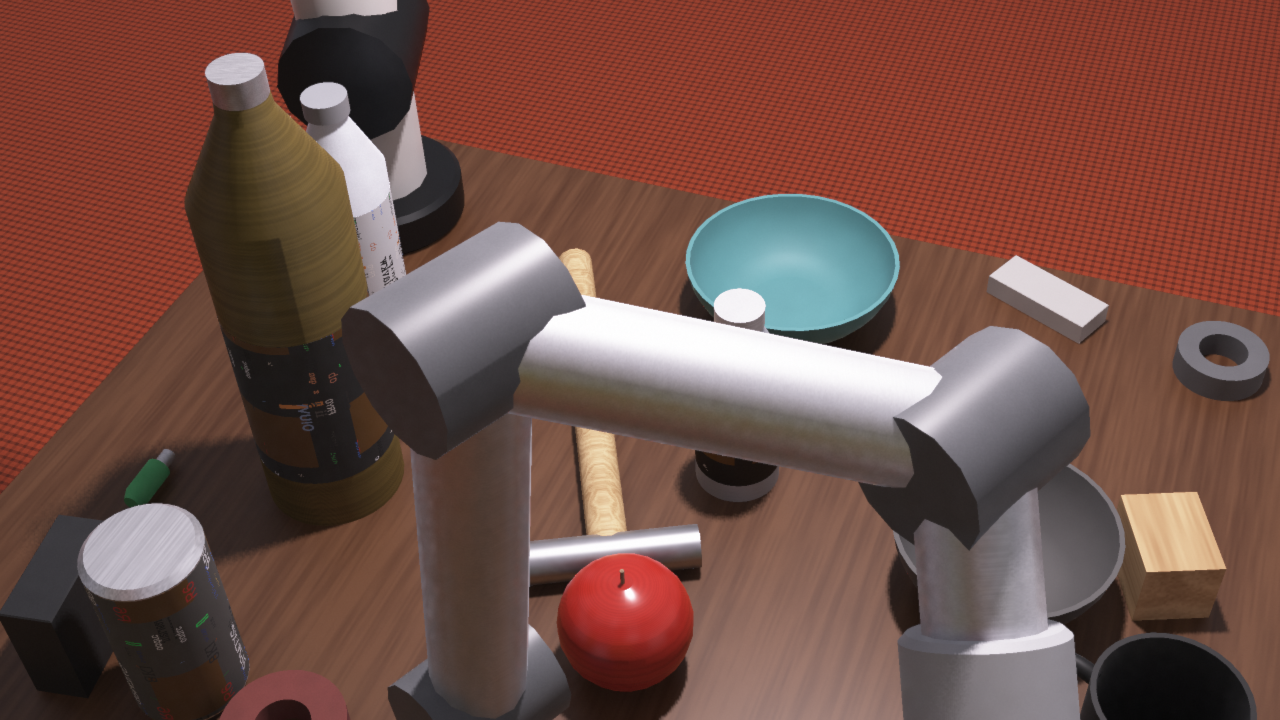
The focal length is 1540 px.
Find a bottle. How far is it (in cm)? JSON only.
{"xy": [288, 299], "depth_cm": 84.5}
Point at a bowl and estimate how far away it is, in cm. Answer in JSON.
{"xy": [797, 263], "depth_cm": 113.6}
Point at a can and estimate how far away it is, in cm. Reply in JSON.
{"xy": [164, 611], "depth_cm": 80.0}
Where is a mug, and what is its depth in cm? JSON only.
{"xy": [1163, 682], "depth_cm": 81.5}
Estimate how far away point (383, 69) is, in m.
1.059
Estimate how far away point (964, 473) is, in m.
0.525
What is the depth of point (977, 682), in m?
0.535
